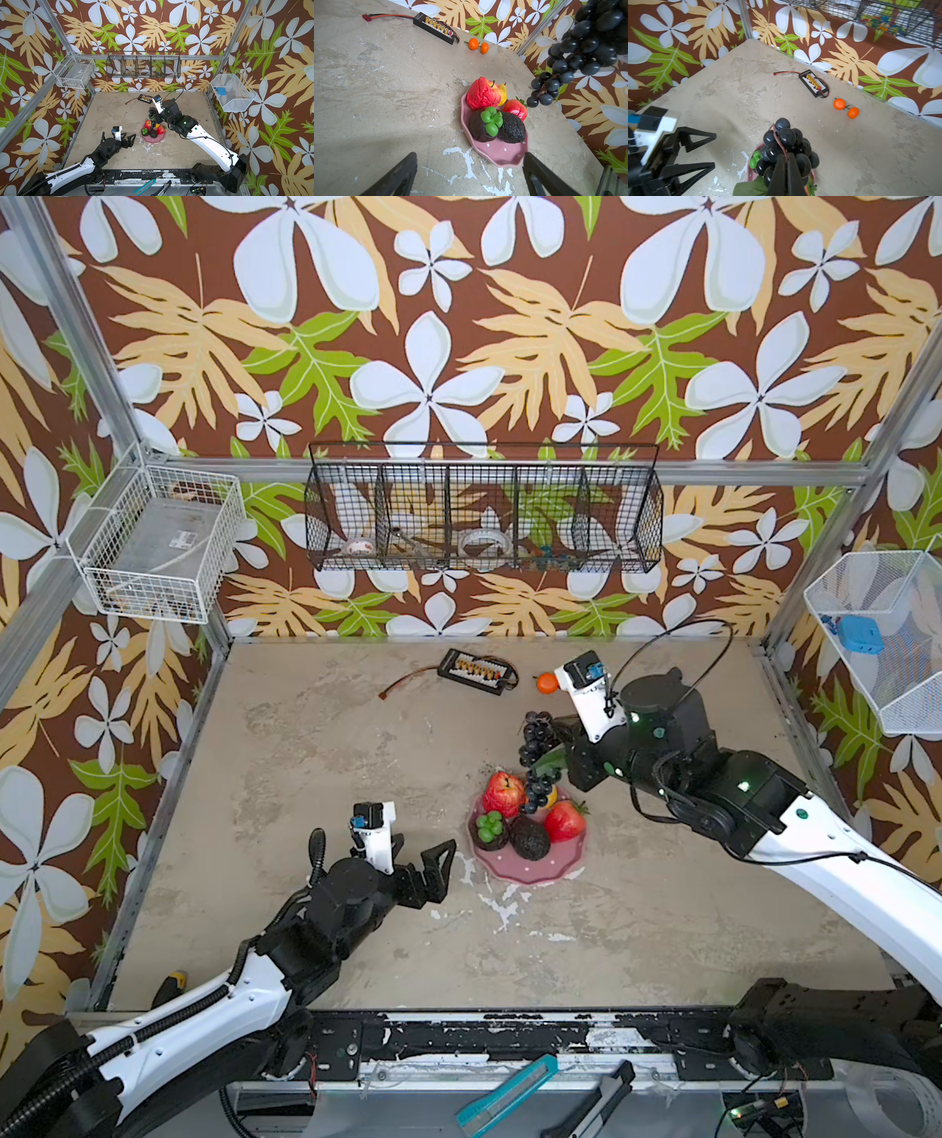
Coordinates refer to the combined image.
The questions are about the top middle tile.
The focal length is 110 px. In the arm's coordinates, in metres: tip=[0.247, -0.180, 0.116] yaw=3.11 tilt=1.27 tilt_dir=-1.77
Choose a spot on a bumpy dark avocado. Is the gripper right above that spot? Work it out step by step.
Bumpy dark avocado: at (512, 127)
Going straight down, the gripper lands at: (436, 179)
Error right in the picture: about 0.120 m
Error up in the picture: about 0.081 m
Picture right, in the arm's axes = (cos(yaw), sin(yaw)) = (cos(3.11), sin(3.11)) = (-1.000, 0.032)
Picture up, in the arm's axes = (-sin(yaw), cos(yaw)) = (-0.032, -1.000)
Move = error right * picture right + error up * picture up = 0.120 * (-1.000, 0.032) + 0.081 * (-0.032, -1.000) = (-0.123, -0.077) m
Target = tip + move = (0.247, -0.180) + (-0.123, -0.077) = (0.124, -0.257) m
Length of the move = sqrt((-0.123)^2 + (-0.077)^2) = 0.145 m
Lined up (within 0.02 m)? 0.145 >= 0.02, so no
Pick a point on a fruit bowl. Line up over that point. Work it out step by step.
Fruit bowl: at (499, 156)
Going straight down, the gripper lands at: (436, 179)
Error right in the picture: about 0.121 m
Error up in the picture: about 0.045 m
Picture right, in the arm's axes = (cos(yaw), sin(yaw)) = (cos(3.11), sin(3.11)) = (-1.000, 0.032)
Picture up, in the arm's axes = (-sin(yaw), cos(yaw)) = (-0.032, -1.000)
Move = error right * picture right + error up * picture up = 0.121 * (-1.000, 0.032) + 0.045 * (-0.032, -1.000) = (-0.122, -0.041) m
Target = tip + move = (0.247, -0.180) + (-0.122, -0.041) = (0.125, -0.221) m
Length of the move = sqrt((-0.122)^2 + (-0.041)^2) = 0.129 m
Lined up before moving (within 0.02 m)? 0.129 >= 0.02, so no
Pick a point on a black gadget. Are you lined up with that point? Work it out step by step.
Black gadget: at (436, 28)
Going straight down, the gripper lands at: (436, 179)
Error right in the picture: about -0.095 m
Error up in the picture: about 0.406 m
Picture right, in the arm's axes = (cos(yaw), sin(yaw)) = (cos(3.11), sin(3.11)) = (-1.000, 0.032)
Picture up, in the arm's axes = (-sin(yaw), cos(yaw)) = (-0.032, -1.000)
Move = error right * picture right + error up * picture up = -0.095 * (-1.000, 0.032) + 0.406 * (-0.032, -1.000) = (0.082, -0.409) m
Target = tip + move = (0.247, -0.180) + (0.082, -0.409) = (0.329, -0.589) m
Length of the move = sqrt(0.082^2 + (-0.409)^2) = 0.417 m
Lined up (within 0.02 m)? 0.417 >= 0.02, so no
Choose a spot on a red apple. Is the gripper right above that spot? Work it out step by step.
Red apple: at (482, 93)
Going straight down, the gripper lands at: (436, 179)
Error right in the picture: about 0.046 m
Error up in the picture: about 0.129 m
Picture right, in the arm's axes = (cos(yaw), sin(yaw)) = (cos(3.11), sin(3.11)) = (-1.000, 0.032)
Picture up, in the arm's axes = (-sin(yaw), cos(yaw)) = (-0.032, -1.000)
Move = error right * picture right + error up * picture up = 0.046 * (-1.000, 0.032) + 0.129 * (-0.032, -1.000) = (-0.050, -0.128) m
Target = tip + move = (0.247, -0.180) + (-0.050, -0.128) = (0.197, -0.308) m
Length of the move = sqrt((-0.050)^2 + (-0.128)^2) = 0.137 m
Lined up (within 0.02 m)? 0.137 >= 0.02, so no
